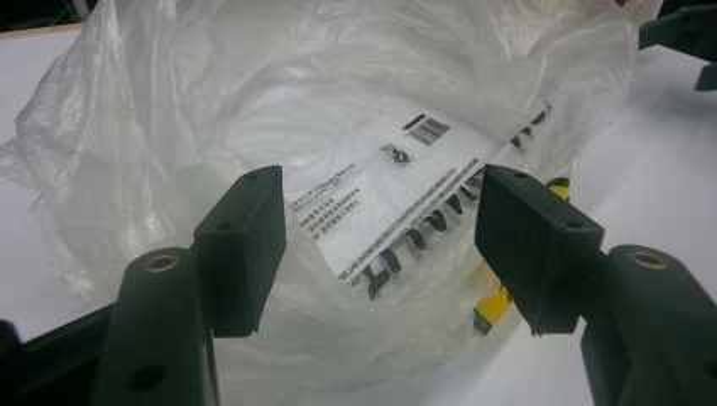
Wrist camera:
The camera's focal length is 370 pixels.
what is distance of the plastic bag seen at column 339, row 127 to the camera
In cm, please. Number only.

27.6

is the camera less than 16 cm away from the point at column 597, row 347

yes

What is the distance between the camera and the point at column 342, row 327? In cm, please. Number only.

12.2

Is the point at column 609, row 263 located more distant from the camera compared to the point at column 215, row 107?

no

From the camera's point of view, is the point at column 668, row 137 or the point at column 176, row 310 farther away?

point at column 668, row 137

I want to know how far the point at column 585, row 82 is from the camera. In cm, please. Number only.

22.4

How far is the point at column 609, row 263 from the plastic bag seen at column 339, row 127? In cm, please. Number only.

22.4

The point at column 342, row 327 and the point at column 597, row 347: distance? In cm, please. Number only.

7.4

